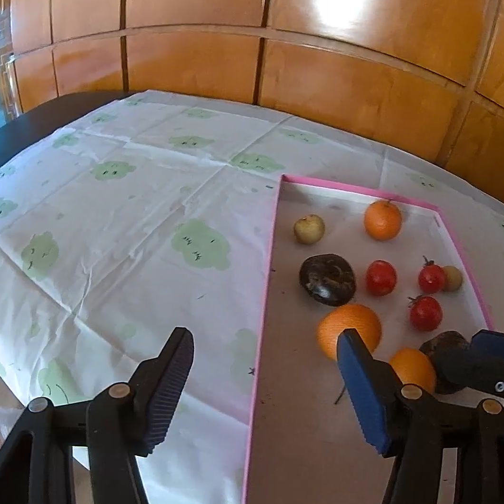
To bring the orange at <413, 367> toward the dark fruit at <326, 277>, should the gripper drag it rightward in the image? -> no
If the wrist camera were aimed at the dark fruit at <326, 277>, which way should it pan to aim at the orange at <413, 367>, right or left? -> right
